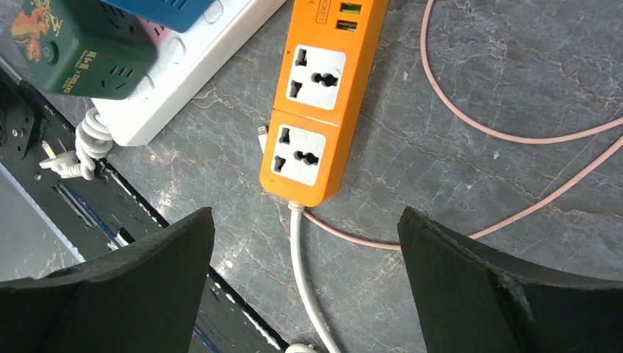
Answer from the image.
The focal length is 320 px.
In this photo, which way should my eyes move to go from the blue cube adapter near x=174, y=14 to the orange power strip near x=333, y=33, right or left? right
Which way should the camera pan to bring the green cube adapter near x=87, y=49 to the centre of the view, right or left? left
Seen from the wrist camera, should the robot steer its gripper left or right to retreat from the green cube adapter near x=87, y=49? right
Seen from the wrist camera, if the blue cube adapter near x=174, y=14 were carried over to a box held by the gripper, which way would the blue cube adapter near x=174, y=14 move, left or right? right
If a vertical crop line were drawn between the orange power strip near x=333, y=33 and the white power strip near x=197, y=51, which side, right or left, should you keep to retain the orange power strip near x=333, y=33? right
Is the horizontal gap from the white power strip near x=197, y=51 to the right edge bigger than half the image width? yes
